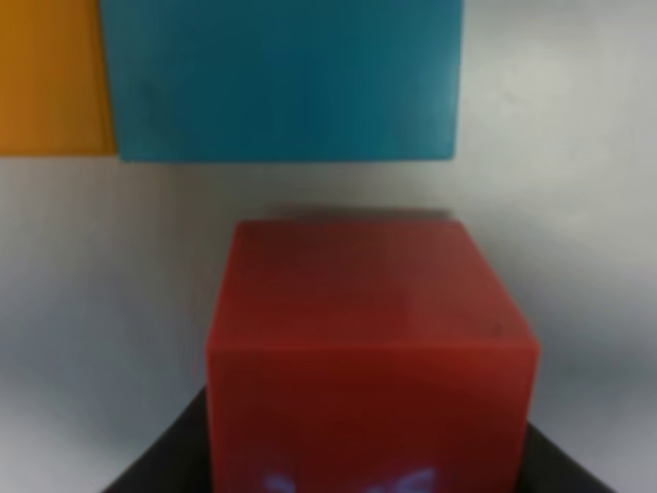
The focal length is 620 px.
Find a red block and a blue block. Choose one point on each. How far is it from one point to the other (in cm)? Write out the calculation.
Red block: at (369, 350), depth: about 7.7 cm
Blue block: at (287, 78), depth: about 7.3 cm
Gap in the image plane: about 3.4 cm
Depth gap = 7.7 - 7.3 = 0.4 cm
Distance = sqrt(gap in the image plane^2 + depth gap^2) = sqrt(3.4^2 + 0.4^2) = 3.4 cm
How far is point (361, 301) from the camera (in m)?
0.085
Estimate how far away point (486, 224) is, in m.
0.121
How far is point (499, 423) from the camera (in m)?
0.083
